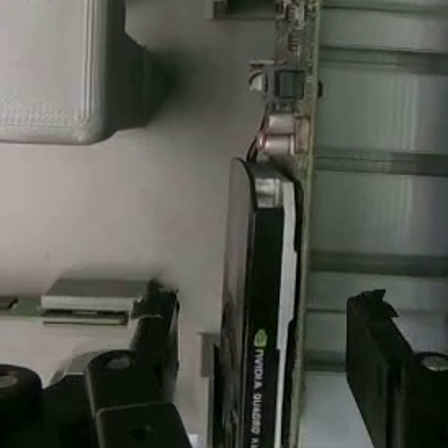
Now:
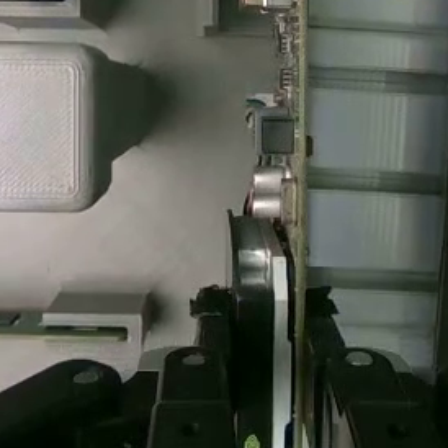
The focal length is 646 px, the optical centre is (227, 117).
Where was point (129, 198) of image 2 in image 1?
[135, 181]
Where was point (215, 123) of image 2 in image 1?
[222, 103]
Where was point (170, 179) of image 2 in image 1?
[177, 160]
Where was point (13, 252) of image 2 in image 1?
[16, 235]
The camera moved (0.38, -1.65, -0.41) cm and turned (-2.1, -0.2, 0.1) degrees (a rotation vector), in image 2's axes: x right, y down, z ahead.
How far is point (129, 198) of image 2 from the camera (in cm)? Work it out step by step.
Same point in image 1: (135, 181)
Lens distortion: small
With the camera's turn undone = (135, 181) rotated by (2.1, 0.2, -0.1) degrees = (138, 157)
Parallax in y = 157 - 198 = -41 px
Pixels from centre = 157 - 117 = 40 px
Depth = (focal length * move down - pixels from centre * move ahead) / parallax = (646 * (-1.65) - 40 * (-0.41)) / (-41) = (-1065.9 - (-16.4)) / (-41) = -1049.5 / (-41) = 25.6 cm
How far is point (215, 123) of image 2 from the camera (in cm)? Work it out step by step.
Same point in image 1: (222, 103)
Lens distortion: small
With the camera's turn undone = (222, 103) rotated by (2.1, 0.2, -0.1) degrees = (224, 79)
Parallax in y = 79 - 123 = -44 px
Pixels from centre = 79 - 117 = -38 px
Depth = (focal length * move down - pixels from centre * move ahead) / parallax = (646 * (-1.65) - (-38) * (-0.41)) / (-44) = (-1065.9 - 15.58) / (-44) = -1081.48 / (-44) = 24.6 cm
